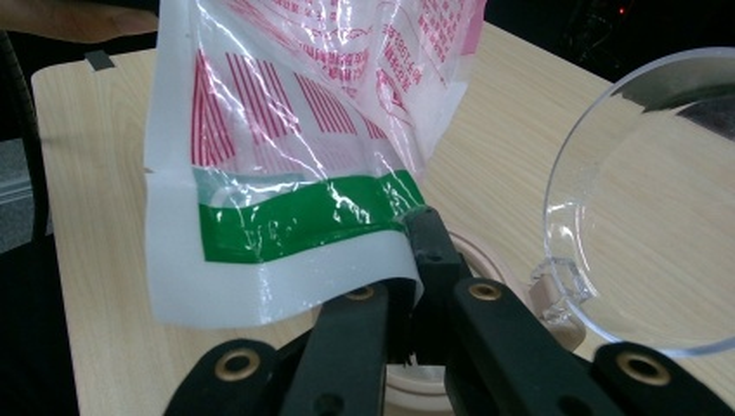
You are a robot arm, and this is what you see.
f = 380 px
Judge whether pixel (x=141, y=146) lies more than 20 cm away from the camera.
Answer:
Yes.
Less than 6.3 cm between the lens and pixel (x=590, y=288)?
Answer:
No.
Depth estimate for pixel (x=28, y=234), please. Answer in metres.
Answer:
Roughly 1.04 m.
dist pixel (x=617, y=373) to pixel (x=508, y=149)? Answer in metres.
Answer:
Best guess: 0.33 m.
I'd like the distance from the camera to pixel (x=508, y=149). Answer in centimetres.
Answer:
The depth is 36 cm.
